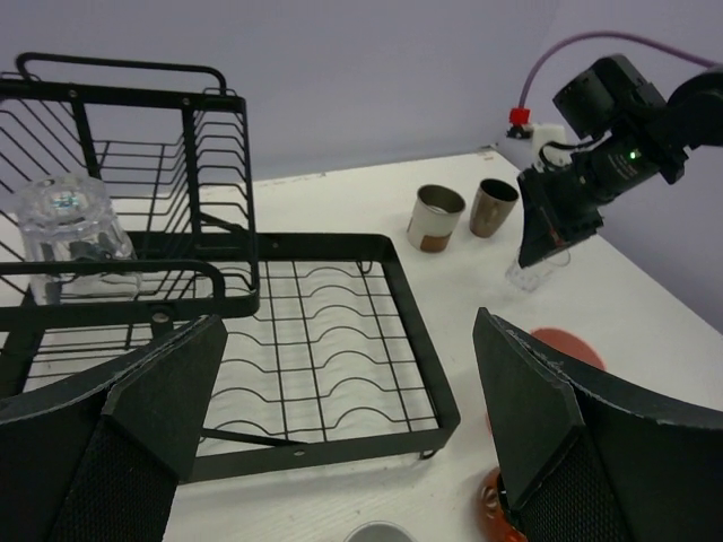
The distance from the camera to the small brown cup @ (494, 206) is 70.2 cm.
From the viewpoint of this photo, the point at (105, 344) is 45.5 cm away.
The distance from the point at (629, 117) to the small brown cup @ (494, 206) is 30.5 cm.
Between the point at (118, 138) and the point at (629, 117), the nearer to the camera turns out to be the point at (629, 117).
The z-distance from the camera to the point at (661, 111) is 37.9 cm.
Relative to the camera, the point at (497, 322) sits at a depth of 13.2 cm.
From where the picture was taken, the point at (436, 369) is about 46.7 cm away.
